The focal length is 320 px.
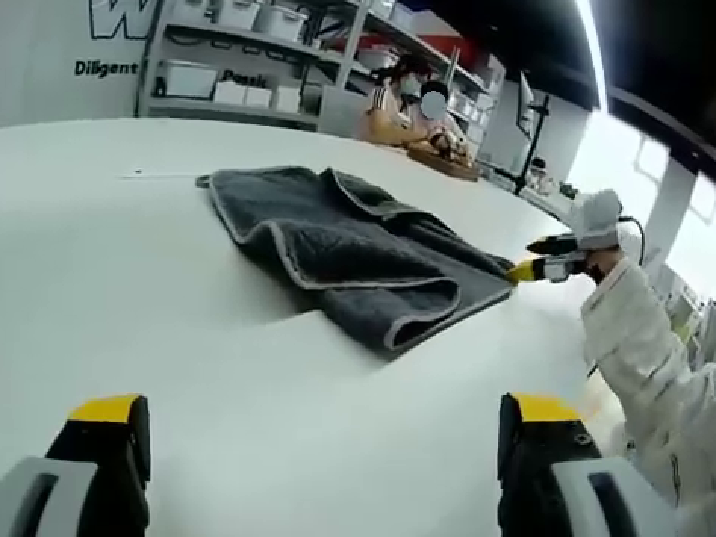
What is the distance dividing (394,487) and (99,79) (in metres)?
2.81

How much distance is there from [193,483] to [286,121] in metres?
3.07

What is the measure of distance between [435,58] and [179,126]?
11.633 ft

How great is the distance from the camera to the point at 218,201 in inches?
14.09

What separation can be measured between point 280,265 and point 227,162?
1.177 ft

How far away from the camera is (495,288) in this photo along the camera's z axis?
1.346 feet

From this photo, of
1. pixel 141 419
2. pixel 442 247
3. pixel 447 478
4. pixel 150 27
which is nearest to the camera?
pixel 141 419

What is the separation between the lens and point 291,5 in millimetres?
2177

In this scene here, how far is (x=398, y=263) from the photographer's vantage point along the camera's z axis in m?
0.31

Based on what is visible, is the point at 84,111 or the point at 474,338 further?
the point at 84,111

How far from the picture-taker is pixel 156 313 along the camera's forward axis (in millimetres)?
196

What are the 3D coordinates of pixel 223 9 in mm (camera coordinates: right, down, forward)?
(-812, -1673, 1420)

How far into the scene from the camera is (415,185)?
2.830 feet

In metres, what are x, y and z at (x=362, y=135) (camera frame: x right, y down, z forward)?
(0.035, -0.694, 1.577)

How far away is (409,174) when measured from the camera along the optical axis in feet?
3.22

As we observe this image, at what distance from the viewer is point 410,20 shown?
8.247ft

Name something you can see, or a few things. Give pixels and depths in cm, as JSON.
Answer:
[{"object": "broad white tabletop", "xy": [58, 289], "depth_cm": 16.5}]

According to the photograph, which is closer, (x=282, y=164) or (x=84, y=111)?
(x=282, y=164)
